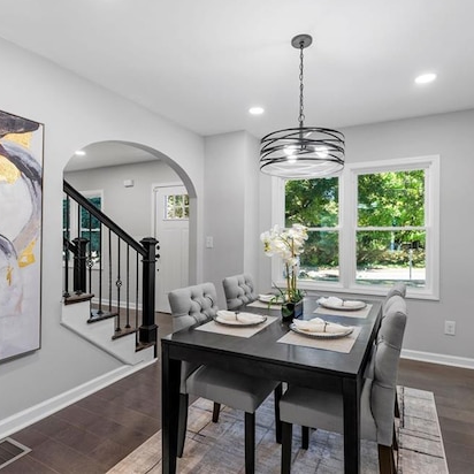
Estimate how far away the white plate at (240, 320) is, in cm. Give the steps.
Edge pixels: (214, 317), (265, 321)
Real size ≈ 30.3 cm
Apparent size = sqrt((265 - 214)^2 + (321 - 317)^2) = 51 px
Focal length ≈ 350 px
Depth = focal length * real size / apparent size = 350 * 30.3 / 51 = 207.9 cm
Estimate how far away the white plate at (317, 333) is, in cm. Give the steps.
Edge pixels: (290, 330), (353, 330)
Real size ≈ 33.9 cm
Apparent size = 353 - 290 = 63 px
Depth = focal length * real size / apparent size = 350 * 33.9 / 63 = 188.3 cm
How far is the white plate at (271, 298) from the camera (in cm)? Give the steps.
Edge pixels: (258, 298), (282, 300)
Real size ≈ 19.2 cm
Apparent size = sqrt((282 - 258)^2 + (300 - 298)^2) = 24 px
Depth = focal length * real size / apparent size = 350 * 19.2 / 24 = 280.0 cm
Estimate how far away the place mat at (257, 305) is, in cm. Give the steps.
Edge pixels: (248, 303), (272, 308)
Real size ≈ 18.6 cm
Apparent size = sqrt((272 - 248)^2 + (308 - 303)^2) = 25 px
Depth = focal length * real size / apparent size = 350 * 18.6 / 25 = 260.4 cm
